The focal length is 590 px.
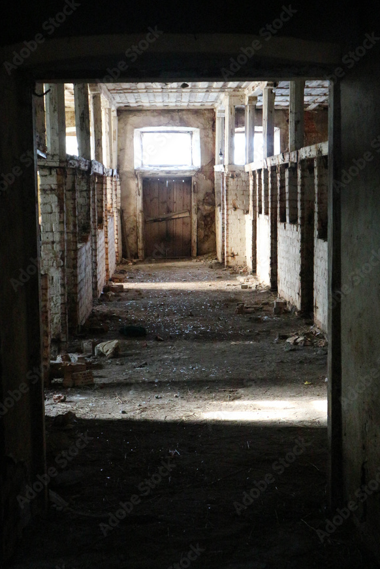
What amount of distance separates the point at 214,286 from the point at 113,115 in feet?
24.9

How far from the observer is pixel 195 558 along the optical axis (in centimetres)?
351

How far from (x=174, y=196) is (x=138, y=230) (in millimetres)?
1785

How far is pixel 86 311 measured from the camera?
10963 mm

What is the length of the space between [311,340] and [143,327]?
2.81 m

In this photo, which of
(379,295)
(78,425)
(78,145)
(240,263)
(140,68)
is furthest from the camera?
(240,263)

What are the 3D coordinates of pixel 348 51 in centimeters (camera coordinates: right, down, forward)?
(93, -137, 346)

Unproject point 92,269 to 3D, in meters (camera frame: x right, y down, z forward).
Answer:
(-2.06, -0.31, 12.41)

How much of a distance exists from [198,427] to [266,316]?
576 centimetres

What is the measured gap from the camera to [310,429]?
18.3 feet

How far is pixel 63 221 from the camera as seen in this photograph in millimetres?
8763

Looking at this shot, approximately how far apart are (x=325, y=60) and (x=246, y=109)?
13.8m

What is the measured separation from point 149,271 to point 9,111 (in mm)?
14449

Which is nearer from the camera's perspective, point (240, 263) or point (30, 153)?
point (30, 153)

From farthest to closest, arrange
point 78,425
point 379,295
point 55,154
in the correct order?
point 55,154
point 78,425
point 379,295

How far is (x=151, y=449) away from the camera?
202 inches

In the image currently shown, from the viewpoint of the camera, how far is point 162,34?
3.41 metres

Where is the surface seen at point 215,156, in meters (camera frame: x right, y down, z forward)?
(0.86, -4.38, 20.18)

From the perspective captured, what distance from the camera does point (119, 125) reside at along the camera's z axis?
1964 centimetres

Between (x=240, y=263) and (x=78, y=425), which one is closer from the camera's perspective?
(x=78, y=425)

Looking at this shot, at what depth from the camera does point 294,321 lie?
10604mm

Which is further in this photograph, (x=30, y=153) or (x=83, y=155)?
(x=83, y=155)

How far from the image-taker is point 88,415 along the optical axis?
6.02m
